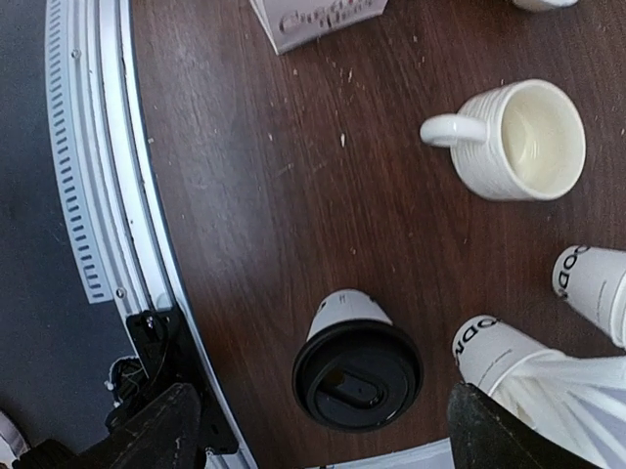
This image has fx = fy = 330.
Input: I need the approach-axis distance from the fingertips to the black lid. Reply in plain English.
Output: Ignoring sideways offset, the black lid is ahead of the fingertips along the gripper's pointing direction by 3.0 in.
Input: Is the black lid to your left, gripper-wise? Return a boolean.
Output: False
